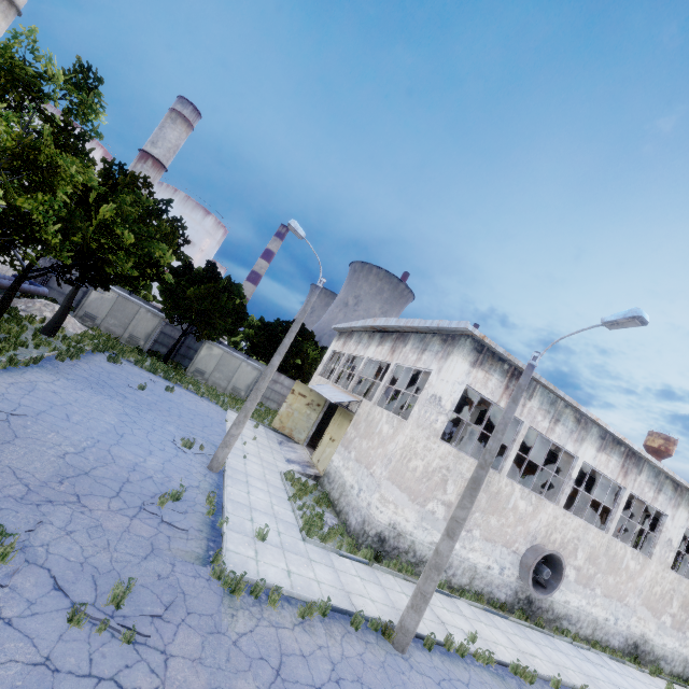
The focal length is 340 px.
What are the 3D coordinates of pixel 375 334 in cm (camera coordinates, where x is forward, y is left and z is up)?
(2397, -213, 71)

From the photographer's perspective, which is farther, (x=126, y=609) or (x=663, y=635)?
(x=663, y=635)

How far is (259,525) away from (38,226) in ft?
40.3

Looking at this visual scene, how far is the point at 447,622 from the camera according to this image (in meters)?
11.8

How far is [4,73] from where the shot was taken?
31.1 ft

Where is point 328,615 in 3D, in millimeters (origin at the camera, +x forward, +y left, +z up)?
(8898, 403, -6994)

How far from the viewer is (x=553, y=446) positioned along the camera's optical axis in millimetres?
20406

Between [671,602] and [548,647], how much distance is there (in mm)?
11761

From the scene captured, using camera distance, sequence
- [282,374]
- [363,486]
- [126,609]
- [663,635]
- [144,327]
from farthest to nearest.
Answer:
[282,374]
[144,327]
[663,635]
[363,486]
[126,609]

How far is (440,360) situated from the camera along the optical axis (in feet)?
51.0

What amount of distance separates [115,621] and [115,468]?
5.30 metres

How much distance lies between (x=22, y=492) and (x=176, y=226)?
17.8 m

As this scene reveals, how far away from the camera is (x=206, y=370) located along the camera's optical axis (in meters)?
29.4

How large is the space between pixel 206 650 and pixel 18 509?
4.65m

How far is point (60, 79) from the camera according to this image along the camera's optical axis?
9.69 metres

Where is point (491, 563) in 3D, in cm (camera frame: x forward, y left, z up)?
(1560, -666, -992)

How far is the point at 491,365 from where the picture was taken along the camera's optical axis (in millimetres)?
15109

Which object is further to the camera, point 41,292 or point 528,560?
point 41,292

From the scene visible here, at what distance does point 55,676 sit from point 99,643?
715mm

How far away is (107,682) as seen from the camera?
16.0ft

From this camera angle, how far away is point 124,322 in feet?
89.7

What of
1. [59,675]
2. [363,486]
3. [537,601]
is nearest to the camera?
[59,675]
